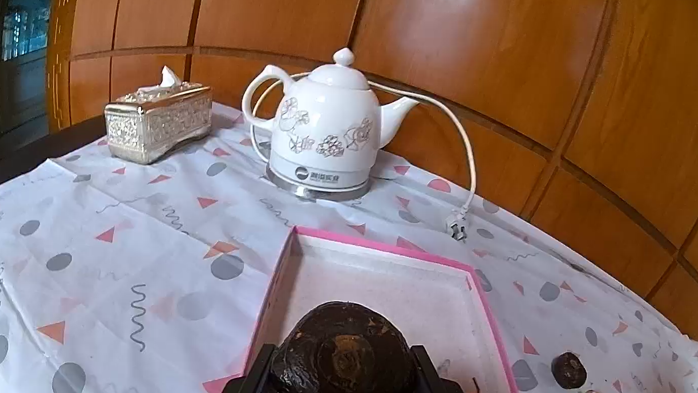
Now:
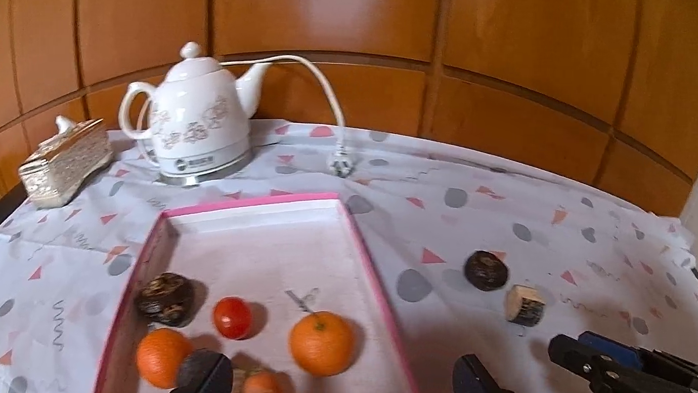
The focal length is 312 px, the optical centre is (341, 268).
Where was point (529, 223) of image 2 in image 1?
[597, 329]
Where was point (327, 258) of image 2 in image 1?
[454, 330]
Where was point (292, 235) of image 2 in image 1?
[422, 295]
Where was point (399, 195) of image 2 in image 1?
[506, 277]
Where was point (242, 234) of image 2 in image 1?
[372, 278]
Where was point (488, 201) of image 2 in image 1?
[573, 302]
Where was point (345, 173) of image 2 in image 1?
[459, 237]
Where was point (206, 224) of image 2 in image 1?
[334, 253]
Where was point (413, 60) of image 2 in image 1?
[539, 143]
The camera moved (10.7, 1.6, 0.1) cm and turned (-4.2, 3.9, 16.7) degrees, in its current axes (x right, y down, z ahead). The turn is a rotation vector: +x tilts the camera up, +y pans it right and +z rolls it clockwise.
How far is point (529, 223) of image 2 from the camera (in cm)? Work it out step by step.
Same point in image 1: (597, 329)
Lens distortion: too large to triangulate
Depth by eye ≈ 36.6 cm
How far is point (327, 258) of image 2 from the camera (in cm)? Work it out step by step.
Same point in image 1: (454, 330)
Lens distortion: too large to triangulate
Depth by eye ≈ 27.5 cm
